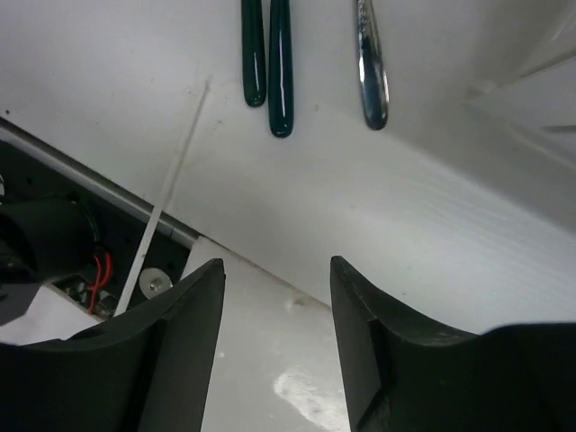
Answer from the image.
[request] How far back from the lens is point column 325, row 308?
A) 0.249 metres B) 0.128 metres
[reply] A)
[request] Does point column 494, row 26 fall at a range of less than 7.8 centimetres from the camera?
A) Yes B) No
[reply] B)
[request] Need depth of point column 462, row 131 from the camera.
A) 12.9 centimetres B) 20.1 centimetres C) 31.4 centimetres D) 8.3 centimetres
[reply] B)
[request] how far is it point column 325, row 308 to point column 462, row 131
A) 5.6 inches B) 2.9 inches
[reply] A)
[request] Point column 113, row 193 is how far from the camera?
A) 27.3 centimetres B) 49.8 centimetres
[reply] A)
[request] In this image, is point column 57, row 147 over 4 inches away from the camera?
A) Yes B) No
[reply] A)
